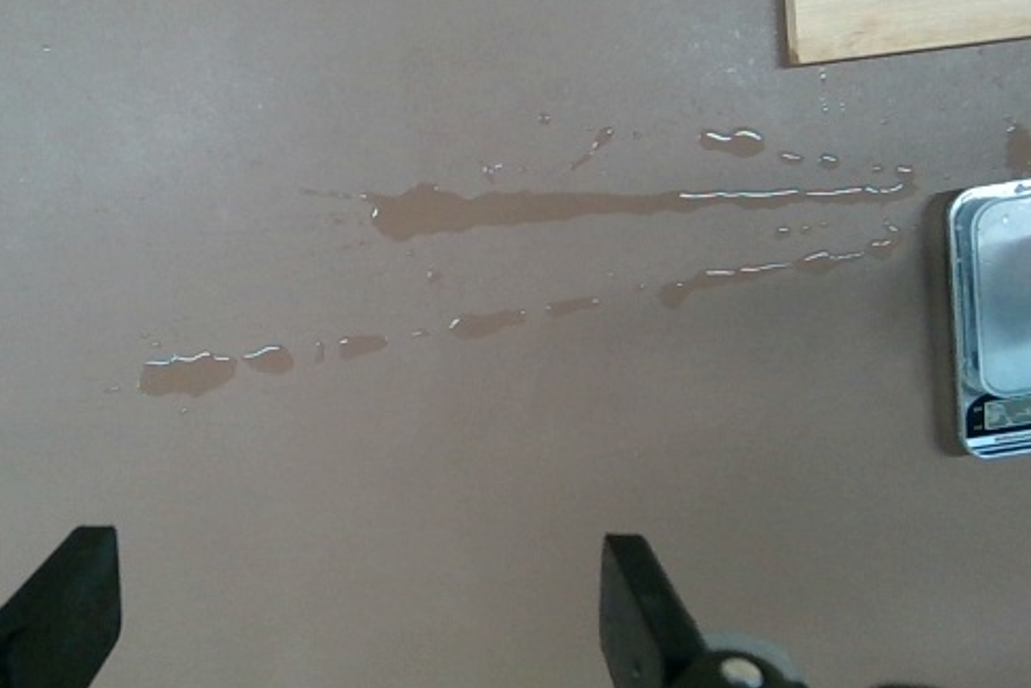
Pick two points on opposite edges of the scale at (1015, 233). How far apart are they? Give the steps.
Actual size ≈ 20.3 cm
Edge pixels: (1016, 183), (1016, 454)
Size in pixels = 454 - 183 = 271 px
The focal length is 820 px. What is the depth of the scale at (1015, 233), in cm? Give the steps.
Depth = focal length * actual size / size in pixels = 820 * 20.3 / 271 = 61.4 cm
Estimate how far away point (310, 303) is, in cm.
61.3
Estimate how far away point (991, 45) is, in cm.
57.9
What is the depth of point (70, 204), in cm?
60.3
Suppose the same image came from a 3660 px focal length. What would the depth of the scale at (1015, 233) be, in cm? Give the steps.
Depth = focal length * actual size / size in pixels = 3660 * 20.3 / 271 = 274.2 cm
